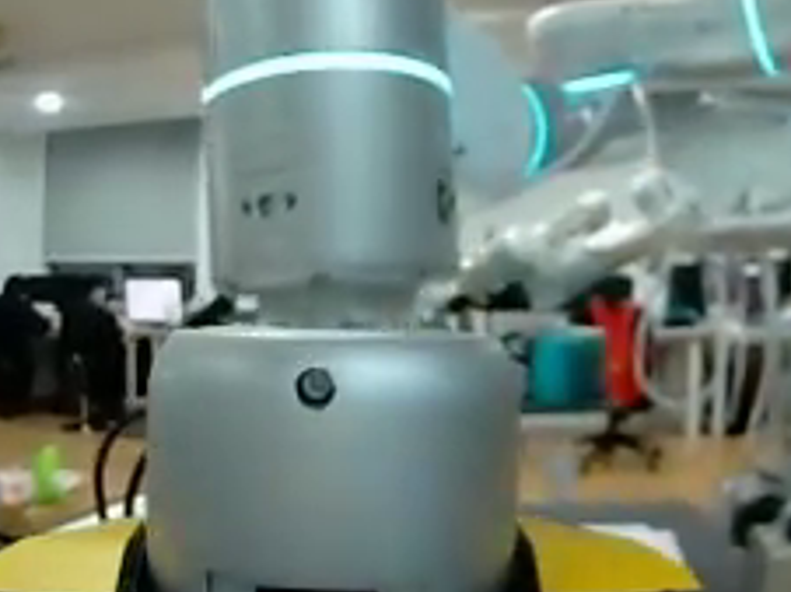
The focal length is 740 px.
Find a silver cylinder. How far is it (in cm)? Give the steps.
Position in the image: (330, 57)
Edges: (206, 73), (447, 65)
Size in pixels = sqrt((447 - 206)^2 + (73 - 65)^2) = 241 px
Real size: about 9.2 cm
Distance = focal length * real size / size in pixels = 740 * 9.2 / 241 = 28.2 cm
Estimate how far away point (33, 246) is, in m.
6.085
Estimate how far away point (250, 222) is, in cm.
25.8
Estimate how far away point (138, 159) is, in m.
5.803
